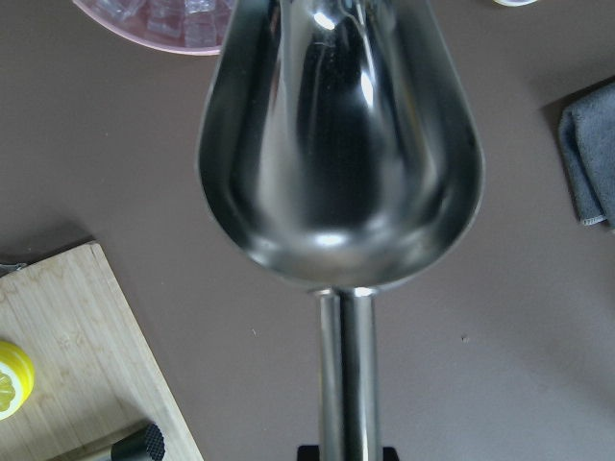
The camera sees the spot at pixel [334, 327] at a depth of 0.113 metres.
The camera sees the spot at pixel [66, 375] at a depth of 0.383 metres.
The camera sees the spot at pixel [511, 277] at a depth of 0.407 metres.
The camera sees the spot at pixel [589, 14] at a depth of 0.378 metres.
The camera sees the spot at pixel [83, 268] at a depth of 0.371 metres.
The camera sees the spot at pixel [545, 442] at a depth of 0.434 metres.
